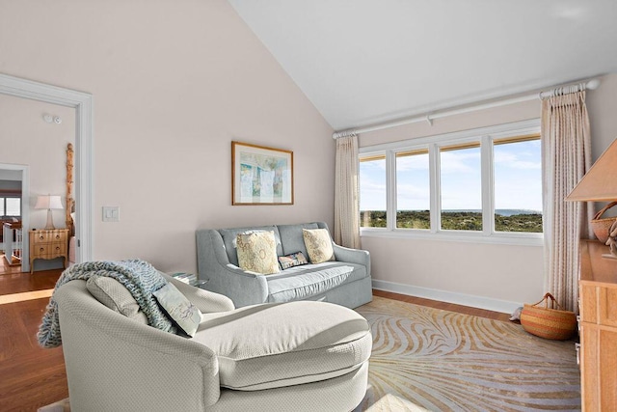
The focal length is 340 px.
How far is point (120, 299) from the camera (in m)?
1.483
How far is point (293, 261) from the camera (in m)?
3.706
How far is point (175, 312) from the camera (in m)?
1.648
